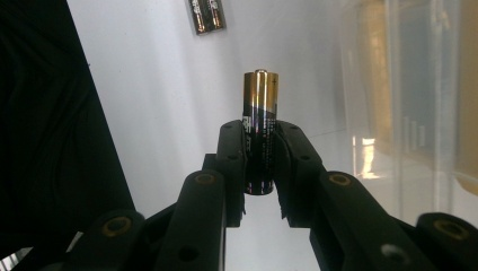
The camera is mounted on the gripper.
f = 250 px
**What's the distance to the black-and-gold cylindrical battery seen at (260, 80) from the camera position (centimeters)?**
9.7 centimeters

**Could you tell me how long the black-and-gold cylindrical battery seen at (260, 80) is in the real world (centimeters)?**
5.2 centimeters

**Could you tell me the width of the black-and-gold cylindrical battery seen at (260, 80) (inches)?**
0.5 inches

